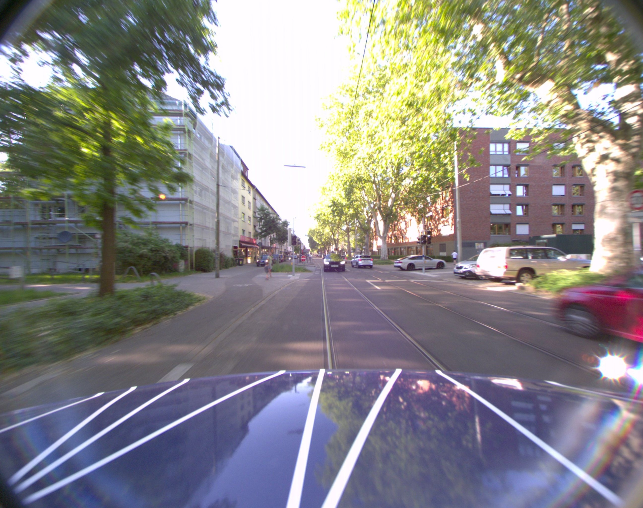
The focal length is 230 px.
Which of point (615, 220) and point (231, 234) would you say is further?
point (231, 234)

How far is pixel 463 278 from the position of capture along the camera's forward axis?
14.4 meters

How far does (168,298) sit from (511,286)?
569 inches

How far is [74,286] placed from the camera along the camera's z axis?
12.0m

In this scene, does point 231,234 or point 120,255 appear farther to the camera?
point 231,234

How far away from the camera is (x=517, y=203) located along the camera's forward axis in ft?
114

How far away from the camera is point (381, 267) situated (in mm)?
26011

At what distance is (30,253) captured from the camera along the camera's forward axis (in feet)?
61.7

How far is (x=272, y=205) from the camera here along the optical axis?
199 feet

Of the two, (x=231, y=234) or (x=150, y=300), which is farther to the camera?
(x=231, y=234)

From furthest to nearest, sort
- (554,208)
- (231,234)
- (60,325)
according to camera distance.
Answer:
(554,208) > (231,234) > (60,325)

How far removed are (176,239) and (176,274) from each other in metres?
4.80

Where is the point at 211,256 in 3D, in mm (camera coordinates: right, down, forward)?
(-10185, 40, 20771)

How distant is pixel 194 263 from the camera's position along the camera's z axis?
821 inches

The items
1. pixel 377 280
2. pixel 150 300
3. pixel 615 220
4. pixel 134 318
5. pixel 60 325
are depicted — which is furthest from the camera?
pixel 377 280

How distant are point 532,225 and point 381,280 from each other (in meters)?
36.7

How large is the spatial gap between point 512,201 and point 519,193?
2411 mm

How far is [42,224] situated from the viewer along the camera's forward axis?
1754 centimetres

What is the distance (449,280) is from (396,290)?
600 centimetres

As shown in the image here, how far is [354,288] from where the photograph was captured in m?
10.7

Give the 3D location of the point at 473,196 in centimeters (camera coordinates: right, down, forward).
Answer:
(2298, -909, 3447)

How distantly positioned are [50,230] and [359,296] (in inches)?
1038

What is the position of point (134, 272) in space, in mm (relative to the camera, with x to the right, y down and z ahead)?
(-11750, 1010, 14086)
